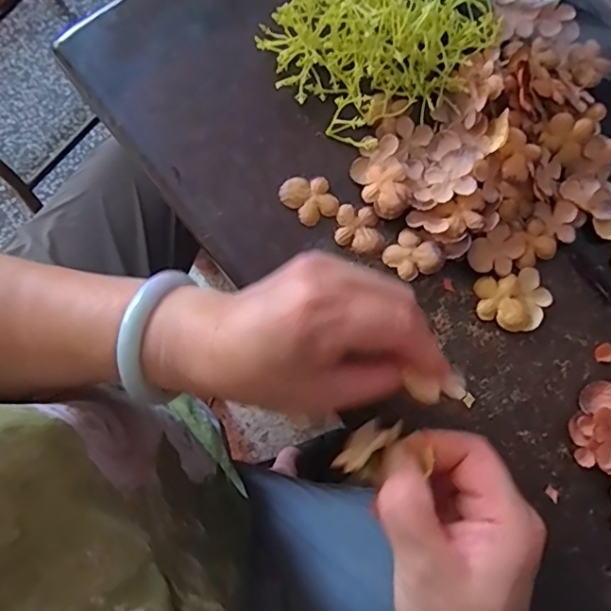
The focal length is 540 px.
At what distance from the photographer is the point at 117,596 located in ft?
0.809

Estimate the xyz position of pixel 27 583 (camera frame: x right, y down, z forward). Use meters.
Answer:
(-0.108, 0.108, 0.215)

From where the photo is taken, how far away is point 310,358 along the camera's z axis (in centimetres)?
23.7

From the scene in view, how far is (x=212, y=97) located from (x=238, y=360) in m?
0.209

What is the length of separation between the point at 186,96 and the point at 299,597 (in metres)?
0.431

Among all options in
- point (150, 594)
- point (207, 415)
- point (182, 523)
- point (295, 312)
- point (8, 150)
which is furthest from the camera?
point (8, 150)

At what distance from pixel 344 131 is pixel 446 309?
13.7 centimetres

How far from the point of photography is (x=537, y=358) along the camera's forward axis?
1.102 feet

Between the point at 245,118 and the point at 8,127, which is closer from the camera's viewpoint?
the point at 245,118

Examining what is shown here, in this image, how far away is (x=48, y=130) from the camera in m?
1.197

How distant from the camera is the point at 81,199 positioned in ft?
1.845

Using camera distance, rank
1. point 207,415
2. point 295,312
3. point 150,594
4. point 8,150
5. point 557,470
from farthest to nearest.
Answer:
point 8,150, point 207,415, point 557,470, point 150,594, point 295,312

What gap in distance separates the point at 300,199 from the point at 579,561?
27.4cm

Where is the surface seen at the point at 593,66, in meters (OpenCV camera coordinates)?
(0.206, -0.171, 0.373)

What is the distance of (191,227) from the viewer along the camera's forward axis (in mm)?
351

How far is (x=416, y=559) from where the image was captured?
0.772 feet

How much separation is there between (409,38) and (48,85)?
3.865 feet

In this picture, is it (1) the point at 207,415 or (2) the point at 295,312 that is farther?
(1) the point at 207,415

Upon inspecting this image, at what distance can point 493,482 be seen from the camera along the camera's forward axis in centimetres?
24.4

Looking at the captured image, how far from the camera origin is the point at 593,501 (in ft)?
1.047

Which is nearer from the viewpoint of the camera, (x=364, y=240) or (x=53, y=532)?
(x=53, y=532)

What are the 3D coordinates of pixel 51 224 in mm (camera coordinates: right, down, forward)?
(-254, -82, 539)

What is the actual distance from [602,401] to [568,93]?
20.7cm
